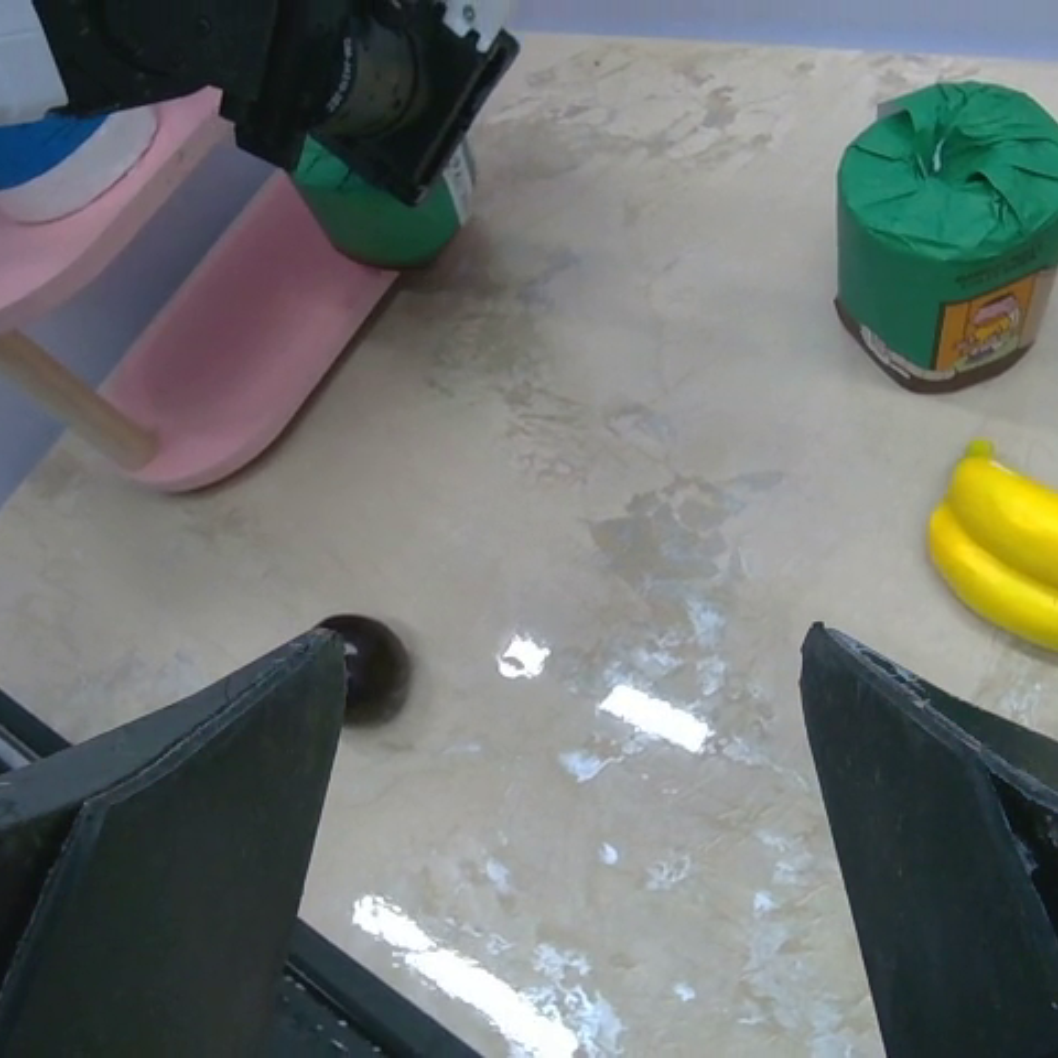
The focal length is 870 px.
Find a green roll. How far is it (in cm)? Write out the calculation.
Position in the image: (959, 186)
Opposite edges: (956, 387), (961, 83)
Size in the image = sqrt((961 - 956)**2 + (387 - 83)**2) = 304 px
Actual size ~ 15.3 cm
Distance from the camera = focal length * actual size / size in the image = 870 * 15.3 / 304 = 43.8 cm
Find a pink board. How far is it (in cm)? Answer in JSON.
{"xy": [247, 336], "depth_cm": 65.7}
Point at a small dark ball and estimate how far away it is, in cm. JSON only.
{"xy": [375, 655], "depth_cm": 47.1}
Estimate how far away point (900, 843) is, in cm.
10.3
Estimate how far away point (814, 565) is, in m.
0.467
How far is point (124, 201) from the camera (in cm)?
47.7
